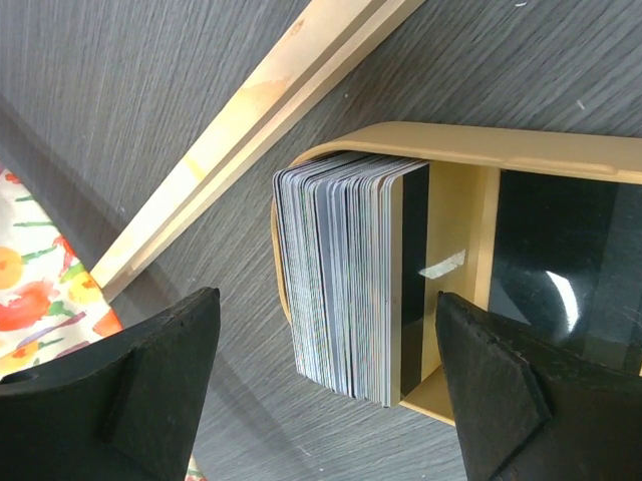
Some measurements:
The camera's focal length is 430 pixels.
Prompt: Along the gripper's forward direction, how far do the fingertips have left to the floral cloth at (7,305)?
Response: The gripper's remaining advance to be level with the floral cloth at (7,305) is 0.053 m.

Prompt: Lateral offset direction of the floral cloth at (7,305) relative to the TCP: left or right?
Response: Relative to the end effector, the floral cloth at (7,305) falls on the left.

